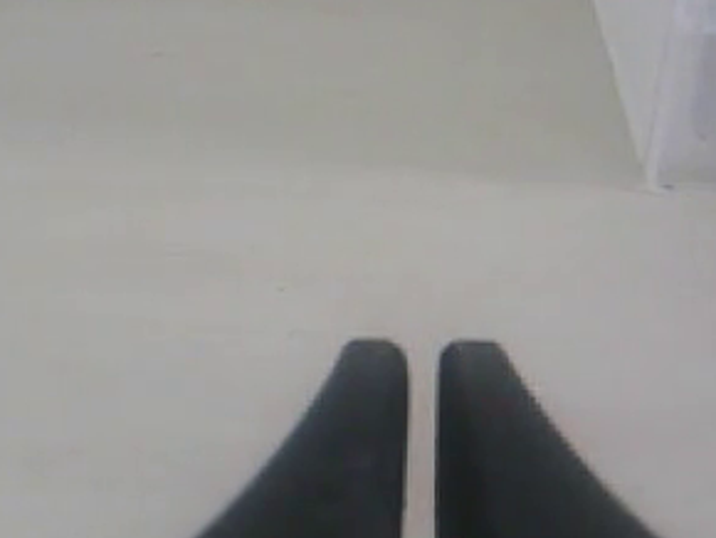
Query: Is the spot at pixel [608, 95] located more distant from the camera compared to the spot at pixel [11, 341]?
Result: yes
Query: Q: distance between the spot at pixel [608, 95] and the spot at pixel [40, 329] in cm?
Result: 26.1
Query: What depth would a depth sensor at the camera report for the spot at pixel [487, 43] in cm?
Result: 56.3
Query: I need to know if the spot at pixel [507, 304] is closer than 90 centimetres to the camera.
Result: yes
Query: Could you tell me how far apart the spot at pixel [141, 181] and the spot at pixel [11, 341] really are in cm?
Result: 9.4
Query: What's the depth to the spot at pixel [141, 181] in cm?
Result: 47.5
